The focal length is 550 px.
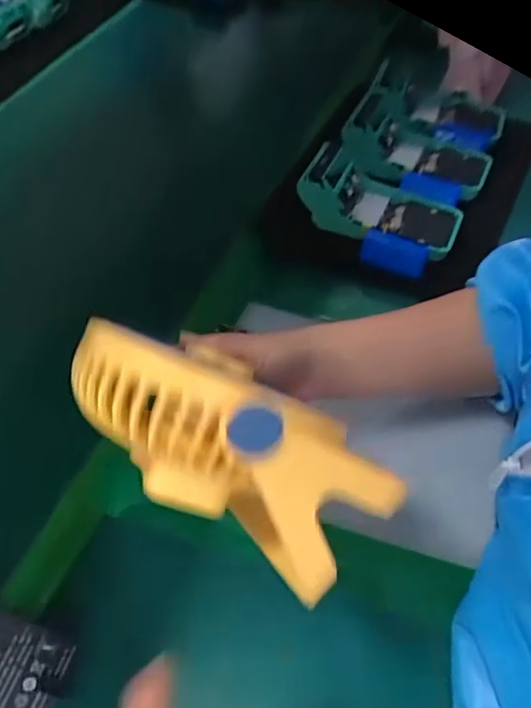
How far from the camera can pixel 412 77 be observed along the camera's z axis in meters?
0.715

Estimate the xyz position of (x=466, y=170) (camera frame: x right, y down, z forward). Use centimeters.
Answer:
(23.5, -21.5, 64.3)

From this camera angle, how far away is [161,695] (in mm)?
219

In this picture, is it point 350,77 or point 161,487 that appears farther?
point 350,77

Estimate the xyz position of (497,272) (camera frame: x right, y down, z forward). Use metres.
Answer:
(0.172, -0.061, 0.409)

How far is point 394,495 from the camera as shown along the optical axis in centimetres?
26.9

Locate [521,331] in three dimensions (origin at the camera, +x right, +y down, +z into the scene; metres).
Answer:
(0.182, -0.016, 0.389)

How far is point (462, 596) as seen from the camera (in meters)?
0.382

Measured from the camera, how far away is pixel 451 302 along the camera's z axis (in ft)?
1.418

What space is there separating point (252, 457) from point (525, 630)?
0.585 feet

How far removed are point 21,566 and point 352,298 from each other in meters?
0.402

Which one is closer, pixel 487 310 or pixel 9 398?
pixel 487 310

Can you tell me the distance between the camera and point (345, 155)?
0.605 m

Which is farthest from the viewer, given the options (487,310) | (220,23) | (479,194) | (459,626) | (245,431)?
(220,23)

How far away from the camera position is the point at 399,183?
0.626 metres

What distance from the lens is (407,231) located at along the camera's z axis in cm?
58.3

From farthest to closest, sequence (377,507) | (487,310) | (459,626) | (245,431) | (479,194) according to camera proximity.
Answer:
(479,194) > (487,310) > (459,626) > (377,507) > (245,431)

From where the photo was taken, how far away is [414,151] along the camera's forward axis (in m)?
0.658

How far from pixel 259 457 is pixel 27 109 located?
1105 mm

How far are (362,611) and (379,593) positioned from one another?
0.67 inches

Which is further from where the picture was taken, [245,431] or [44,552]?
[44,552]

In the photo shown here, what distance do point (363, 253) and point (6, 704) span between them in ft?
1.597

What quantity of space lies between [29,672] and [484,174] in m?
0.645
